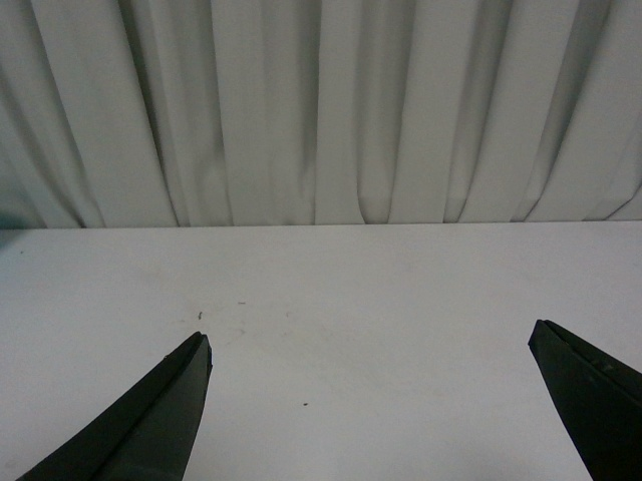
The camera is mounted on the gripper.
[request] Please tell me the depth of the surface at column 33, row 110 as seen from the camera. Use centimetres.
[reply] 52.0cm.
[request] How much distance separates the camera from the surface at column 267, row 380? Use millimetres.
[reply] 416mm.
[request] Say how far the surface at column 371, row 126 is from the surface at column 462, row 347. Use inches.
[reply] 12.2in.
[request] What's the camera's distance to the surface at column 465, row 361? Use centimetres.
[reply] 43.5cm.
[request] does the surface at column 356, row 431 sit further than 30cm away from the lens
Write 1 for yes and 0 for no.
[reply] 1
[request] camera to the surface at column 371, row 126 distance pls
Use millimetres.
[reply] 552mm.
